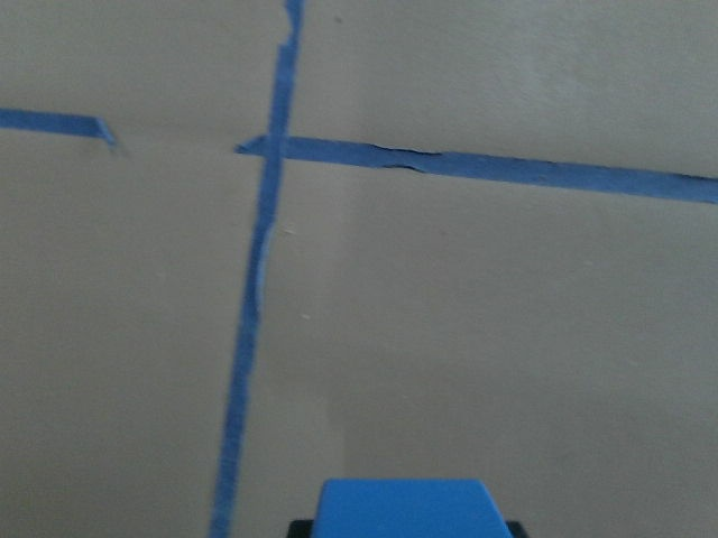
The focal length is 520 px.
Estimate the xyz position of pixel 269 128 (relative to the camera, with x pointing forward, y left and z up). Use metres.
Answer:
(0.233, 0.041, 0.062)

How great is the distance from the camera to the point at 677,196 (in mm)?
199

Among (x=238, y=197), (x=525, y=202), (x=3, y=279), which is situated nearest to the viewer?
(x=525, y=202)

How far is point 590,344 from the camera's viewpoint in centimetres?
20.2

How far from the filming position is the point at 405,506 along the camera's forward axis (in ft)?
0.420

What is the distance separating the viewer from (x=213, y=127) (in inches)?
9.37

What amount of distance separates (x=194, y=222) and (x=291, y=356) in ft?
0.250

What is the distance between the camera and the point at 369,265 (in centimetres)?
22.1

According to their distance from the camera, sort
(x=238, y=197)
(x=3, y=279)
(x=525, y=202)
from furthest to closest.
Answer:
(x=3, y=279), (x=238, y=197), (x=525, y=202)

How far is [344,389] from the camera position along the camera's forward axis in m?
0.220

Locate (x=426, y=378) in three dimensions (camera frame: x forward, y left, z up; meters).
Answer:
(0.214, -0.027, -0.046)

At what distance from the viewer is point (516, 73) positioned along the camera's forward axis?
213mm

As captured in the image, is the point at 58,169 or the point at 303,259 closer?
the point at 303,259

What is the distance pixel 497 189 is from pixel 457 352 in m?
0.069

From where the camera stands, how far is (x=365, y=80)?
22.6 centimetres

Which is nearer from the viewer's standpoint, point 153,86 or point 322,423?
point 322,423

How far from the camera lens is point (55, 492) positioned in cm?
24.4

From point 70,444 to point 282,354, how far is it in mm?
114

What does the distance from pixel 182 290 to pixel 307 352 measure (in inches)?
2.58

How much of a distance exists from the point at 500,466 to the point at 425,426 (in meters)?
0.033

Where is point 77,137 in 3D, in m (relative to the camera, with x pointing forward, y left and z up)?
(0.252, 0.137, 0.063)

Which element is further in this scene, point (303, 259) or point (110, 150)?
point (110, 150)

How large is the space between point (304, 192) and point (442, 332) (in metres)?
0.085
